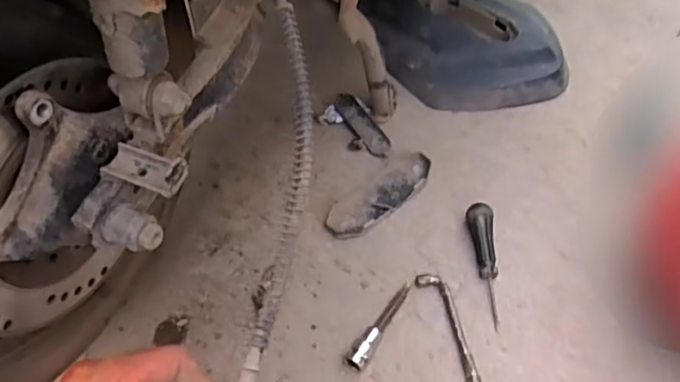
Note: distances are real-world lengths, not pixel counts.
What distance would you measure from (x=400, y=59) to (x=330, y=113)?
0.106 metres

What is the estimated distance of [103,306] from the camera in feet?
1.650

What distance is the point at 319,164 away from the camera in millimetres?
678

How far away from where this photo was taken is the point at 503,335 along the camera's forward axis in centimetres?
56.0

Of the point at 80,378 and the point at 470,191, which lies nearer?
the point at 80,378

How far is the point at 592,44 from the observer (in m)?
0.758

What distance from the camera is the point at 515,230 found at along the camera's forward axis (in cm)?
61.9

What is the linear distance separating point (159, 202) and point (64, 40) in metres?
0.170

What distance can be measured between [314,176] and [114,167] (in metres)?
0.324

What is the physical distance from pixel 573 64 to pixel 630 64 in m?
0.066

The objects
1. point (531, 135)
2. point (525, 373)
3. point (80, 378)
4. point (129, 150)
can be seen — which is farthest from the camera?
point (531, 135)

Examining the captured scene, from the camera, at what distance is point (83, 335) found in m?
0.490

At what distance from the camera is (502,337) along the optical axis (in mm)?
559

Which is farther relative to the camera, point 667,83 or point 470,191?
point 667,83

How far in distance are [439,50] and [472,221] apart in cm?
21.9

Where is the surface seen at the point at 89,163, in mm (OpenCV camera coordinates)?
(-146, -16, 357)

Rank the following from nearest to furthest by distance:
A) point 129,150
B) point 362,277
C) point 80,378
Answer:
point 80,378, point 129,150, point 362,277

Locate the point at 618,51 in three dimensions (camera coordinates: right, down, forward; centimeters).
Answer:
(34.2, -17.2, 75.1)

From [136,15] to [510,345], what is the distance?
1.389 feet

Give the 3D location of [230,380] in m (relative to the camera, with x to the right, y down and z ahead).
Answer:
(-0.100, 0.173, 0.558)

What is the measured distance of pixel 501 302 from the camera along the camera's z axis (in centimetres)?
57.7

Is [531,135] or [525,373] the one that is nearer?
[525,373]

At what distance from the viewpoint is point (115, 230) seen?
356mm
